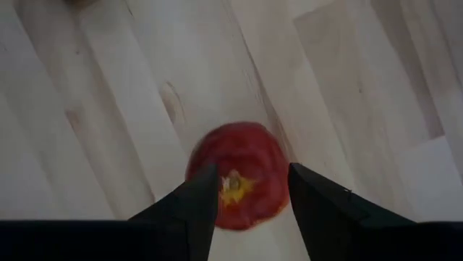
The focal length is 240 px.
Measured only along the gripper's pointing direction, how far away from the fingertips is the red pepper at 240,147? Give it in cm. 3.7
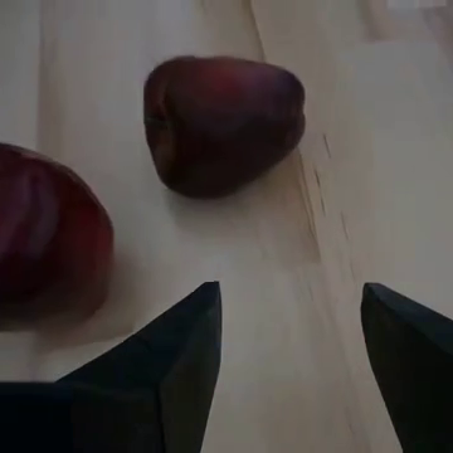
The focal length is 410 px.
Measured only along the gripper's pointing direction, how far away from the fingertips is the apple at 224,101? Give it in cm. 8.0
